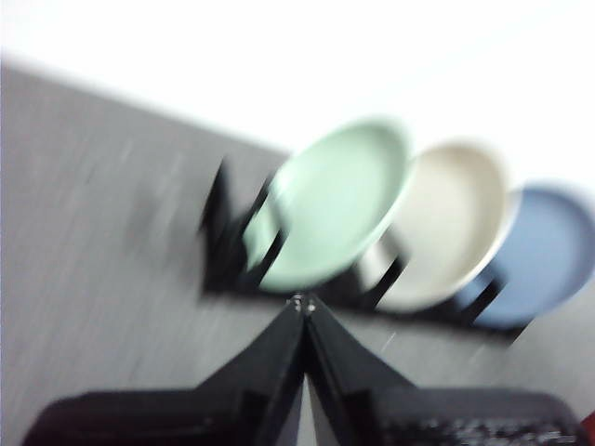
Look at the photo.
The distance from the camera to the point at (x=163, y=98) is 72.0 cm.
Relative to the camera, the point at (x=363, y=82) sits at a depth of 78.6 cm.
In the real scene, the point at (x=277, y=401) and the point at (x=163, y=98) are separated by 72.3 cm, point to point.
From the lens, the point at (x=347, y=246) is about 38.3 cm away.
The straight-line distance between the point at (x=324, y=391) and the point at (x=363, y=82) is 76.4 cm.
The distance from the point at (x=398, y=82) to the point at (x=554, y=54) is 32.7 cm.
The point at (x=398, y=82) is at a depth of 80.1 cm.
